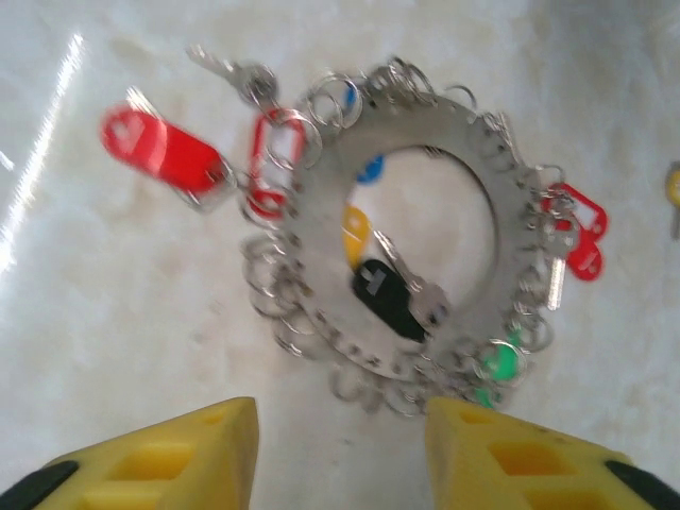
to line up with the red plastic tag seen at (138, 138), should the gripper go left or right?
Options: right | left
left
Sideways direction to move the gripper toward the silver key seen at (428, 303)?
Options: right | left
right
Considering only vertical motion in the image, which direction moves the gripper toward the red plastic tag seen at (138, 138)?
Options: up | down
up
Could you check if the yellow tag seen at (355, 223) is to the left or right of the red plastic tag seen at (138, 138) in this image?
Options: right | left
right
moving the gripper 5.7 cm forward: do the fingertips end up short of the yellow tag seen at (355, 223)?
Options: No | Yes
Yes
